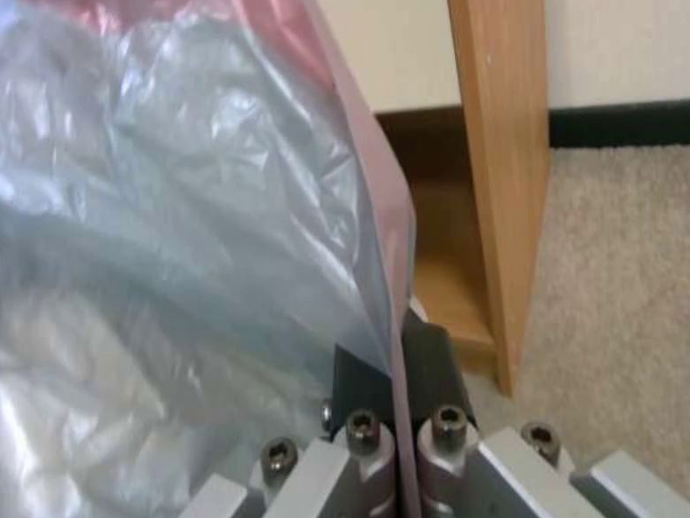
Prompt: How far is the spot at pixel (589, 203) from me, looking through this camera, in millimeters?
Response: 624

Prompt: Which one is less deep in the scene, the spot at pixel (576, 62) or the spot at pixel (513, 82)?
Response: spot at pixel (513, 82)

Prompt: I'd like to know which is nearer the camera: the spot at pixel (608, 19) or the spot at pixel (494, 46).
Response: spot at pixel (494, 46)

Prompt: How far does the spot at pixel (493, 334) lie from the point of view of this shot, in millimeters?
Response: 453

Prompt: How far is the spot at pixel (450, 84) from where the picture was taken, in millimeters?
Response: 318

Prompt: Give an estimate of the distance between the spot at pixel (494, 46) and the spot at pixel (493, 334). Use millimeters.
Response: 220

